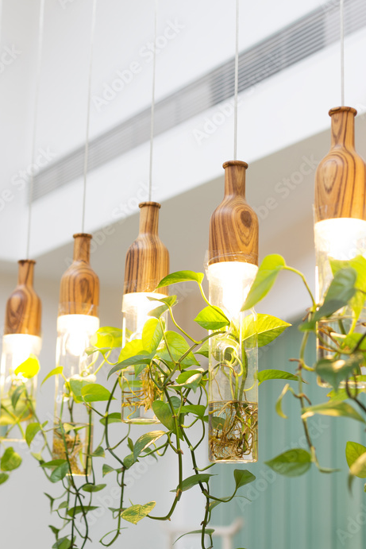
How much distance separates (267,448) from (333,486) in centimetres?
47

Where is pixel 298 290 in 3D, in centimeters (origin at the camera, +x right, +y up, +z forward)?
(56, -8, 404)

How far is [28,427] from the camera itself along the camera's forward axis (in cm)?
182

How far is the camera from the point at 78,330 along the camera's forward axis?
1.93 metres

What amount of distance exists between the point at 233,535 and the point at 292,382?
2.66 feet

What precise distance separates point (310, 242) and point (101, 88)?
1428mm

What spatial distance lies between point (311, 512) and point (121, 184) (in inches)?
68.1

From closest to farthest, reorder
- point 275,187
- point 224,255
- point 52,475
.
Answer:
point 224,255, point 52,475, point 275,187

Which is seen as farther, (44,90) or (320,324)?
(44,90)

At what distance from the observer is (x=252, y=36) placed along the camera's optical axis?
3.44 m

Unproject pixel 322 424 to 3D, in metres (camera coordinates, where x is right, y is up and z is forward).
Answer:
(0.62, -0.66, 3.73)

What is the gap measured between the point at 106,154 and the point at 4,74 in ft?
3.53

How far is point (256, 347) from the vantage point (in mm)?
1293

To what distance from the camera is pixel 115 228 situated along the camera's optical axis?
402cm

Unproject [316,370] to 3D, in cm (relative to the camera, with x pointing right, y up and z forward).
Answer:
(15, -10, 92)

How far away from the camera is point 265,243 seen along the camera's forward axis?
4218 millimetres

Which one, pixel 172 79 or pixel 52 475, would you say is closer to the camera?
pixel 52 475

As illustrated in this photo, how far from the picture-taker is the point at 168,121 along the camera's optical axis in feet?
12.5

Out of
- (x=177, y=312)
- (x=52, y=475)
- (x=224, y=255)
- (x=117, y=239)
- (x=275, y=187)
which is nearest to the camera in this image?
(x=224, y=255)

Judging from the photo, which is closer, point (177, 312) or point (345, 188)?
point (345, 188)

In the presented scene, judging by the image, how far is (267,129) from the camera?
3.16 meters

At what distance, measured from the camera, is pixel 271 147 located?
10.2 feet

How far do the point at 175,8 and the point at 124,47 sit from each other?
0.45m
